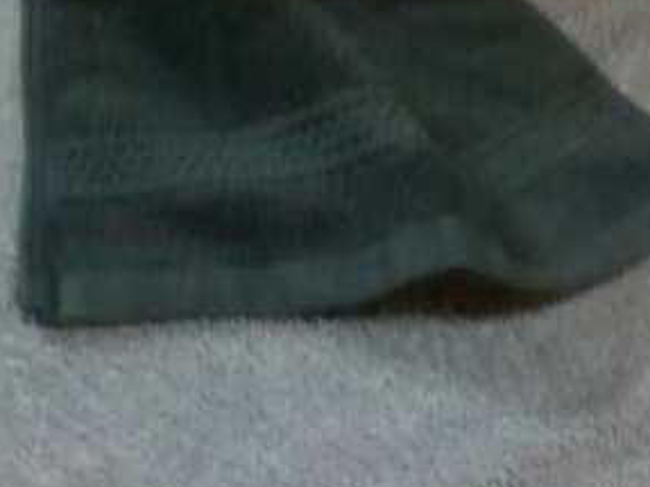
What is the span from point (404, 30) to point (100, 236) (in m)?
0.134

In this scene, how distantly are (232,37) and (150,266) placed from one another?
75 mm

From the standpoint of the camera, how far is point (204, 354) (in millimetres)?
399

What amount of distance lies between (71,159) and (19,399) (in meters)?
0.076

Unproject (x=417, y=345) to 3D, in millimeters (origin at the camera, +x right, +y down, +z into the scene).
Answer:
(28, 30, 411)

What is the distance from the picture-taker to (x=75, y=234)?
40.6cm

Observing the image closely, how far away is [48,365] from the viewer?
39.1 centimetres

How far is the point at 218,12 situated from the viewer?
420 mm

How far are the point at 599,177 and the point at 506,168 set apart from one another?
3.1 centimetres

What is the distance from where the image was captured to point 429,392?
0.403 m

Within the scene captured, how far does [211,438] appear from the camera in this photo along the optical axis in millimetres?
386

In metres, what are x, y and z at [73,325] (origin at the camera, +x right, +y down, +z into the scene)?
(-0.073, 0.024, 0.398)

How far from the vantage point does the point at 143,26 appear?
0.431 meters

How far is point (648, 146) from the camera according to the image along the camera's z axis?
1.508ft

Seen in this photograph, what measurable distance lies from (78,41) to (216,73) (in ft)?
0.153

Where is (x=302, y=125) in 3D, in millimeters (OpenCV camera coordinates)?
(-7, -36, 419)

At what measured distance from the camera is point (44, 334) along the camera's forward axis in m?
0.396

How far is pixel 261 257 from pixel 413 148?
0.056 meters
